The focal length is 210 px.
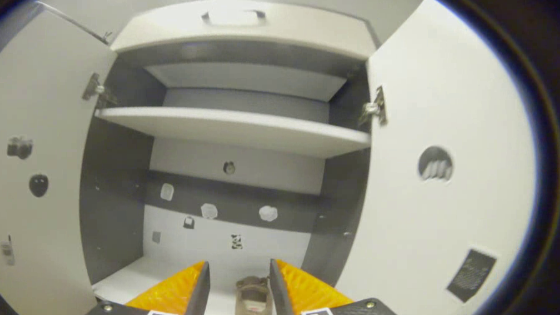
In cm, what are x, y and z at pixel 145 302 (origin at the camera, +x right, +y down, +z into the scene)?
(-6.4, 8.4, 5.8)

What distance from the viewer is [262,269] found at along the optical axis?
1.637 feet

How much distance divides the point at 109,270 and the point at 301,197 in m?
0.558

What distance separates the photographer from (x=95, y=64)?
19.8cm

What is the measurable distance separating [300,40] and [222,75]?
0.218 m

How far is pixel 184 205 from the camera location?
0.490 meters

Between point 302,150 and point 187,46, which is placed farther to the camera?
point 302,150

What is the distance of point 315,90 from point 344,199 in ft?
0.949

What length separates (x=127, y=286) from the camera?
0.908ft

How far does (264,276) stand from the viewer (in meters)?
0.494

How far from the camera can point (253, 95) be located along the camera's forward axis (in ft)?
1.723

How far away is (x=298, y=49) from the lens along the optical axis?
0.935 feet

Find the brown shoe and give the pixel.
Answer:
(254, 304)

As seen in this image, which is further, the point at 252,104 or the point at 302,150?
the point at 252,104

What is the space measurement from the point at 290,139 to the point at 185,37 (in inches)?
10.55

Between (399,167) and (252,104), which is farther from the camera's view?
(252,104)

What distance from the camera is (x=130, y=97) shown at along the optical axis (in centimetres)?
33.3

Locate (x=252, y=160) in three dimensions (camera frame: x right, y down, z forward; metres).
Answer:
(-0.071, 0.008, 0.522)
